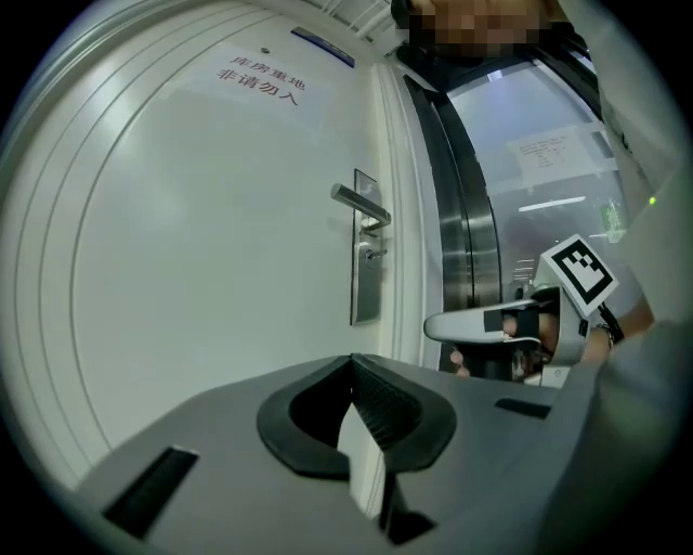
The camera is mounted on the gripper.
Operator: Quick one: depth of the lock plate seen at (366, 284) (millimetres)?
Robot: 324 mm or so.
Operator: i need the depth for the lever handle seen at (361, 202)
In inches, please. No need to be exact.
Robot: Maybe 9 in.
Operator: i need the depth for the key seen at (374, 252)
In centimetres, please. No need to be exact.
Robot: Its depth is about 34 cm.
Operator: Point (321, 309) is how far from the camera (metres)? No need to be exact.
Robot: Roughly 0.26 m from the viewpoint.
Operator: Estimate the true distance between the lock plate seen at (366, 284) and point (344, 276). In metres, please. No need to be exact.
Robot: I'd say 0.05 m.
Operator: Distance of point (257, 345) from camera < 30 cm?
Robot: yep
